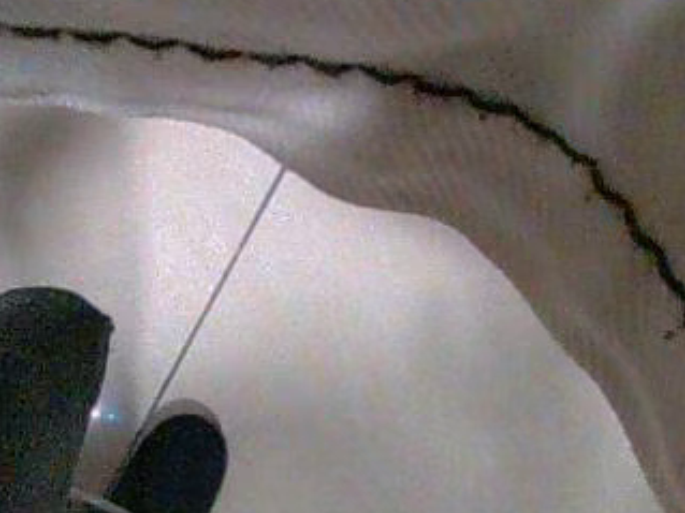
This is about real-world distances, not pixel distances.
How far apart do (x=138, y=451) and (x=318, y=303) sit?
16.6cm

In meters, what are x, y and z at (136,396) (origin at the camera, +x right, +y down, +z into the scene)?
(-0.148, 0.100, 0.613)

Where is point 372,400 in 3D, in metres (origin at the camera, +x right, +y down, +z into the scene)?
(0.019, 0.104, 0.627)

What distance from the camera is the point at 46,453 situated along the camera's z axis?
81 mm

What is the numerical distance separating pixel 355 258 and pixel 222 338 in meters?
0.112

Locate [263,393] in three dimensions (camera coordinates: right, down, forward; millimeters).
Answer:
(-59, 99, 621)

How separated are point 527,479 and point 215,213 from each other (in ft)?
0.972

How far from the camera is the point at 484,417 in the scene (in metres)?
0.632

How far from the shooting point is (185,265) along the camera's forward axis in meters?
0.624

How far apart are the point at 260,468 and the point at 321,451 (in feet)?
0.145

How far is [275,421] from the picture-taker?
620 mm

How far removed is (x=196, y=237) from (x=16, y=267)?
0.426 ft

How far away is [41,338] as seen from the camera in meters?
0.089

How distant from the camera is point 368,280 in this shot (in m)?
0.635

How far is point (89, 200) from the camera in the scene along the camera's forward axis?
24.54 inches

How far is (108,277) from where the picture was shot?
619mm

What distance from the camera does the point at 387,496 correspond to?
62.0 centimetres
